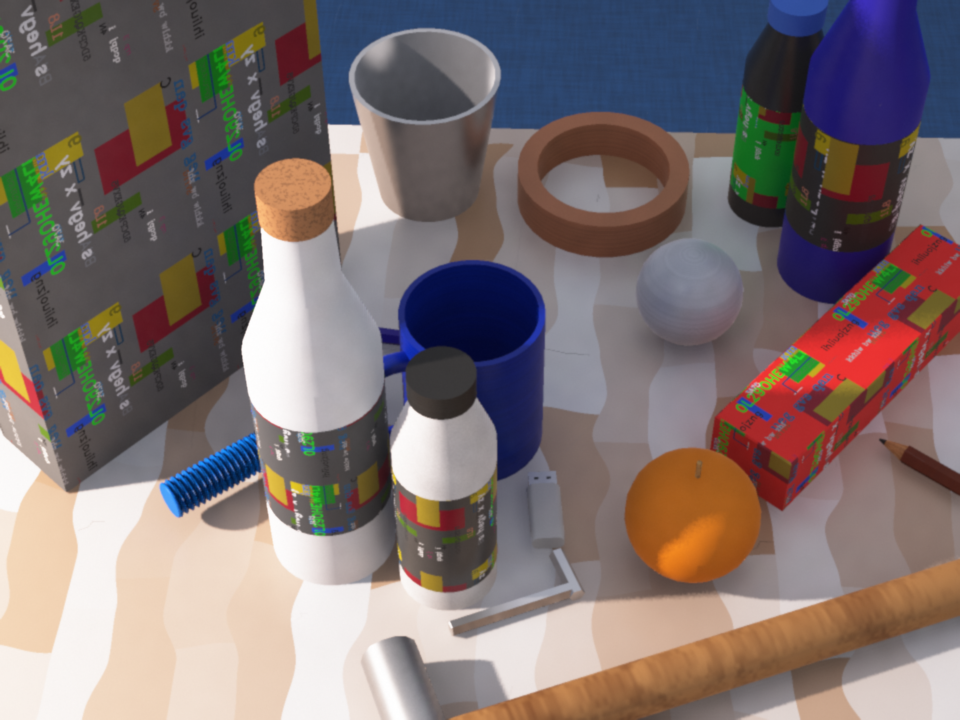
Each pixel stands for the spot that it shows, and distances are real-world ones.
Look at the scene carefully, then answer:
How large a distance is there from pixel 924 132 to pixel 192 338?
4.539ft

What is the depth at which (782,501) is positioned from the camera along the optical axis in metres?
0.85

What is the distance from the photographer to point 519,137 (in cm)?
104.5

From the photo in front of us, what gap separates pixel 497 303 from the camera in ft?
2.84

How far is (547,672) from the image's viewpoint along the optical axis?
79.5 centimetres

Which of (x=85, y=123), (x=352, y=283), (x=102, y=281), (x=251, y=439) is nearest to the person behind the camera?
(x=85, y=123)

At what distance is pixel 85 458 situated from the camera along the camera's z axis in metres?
0.86

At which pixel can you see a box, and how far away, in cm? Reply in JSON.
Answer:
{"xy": [844, 369], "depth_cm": 86.7}

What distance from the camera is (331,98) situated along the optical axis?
2108mm

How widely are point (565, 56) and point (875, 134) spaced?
1330mm

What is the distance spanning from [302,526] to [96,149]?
193 mm

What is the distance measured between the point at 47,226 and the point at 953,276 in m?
0.47

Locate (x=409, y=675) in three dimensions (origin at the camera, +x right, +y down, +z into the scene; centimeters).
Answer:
(-3.1, 13.9, 76.4)

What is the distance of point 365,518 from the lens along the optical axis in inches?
31.45

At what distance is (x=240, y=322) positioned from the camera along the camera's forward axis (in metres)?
0.90

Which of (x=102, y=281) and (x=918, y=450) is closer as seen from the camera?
(x=102, y=281)

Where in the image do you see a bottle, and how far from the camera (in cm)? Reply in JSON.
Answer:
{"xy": [317, 389], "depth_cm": 72.4}

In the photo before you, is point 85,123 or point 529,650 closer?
point 85,123

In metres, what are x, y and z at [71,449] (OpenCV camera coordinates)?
(-0.201, 0.044, 0.851)
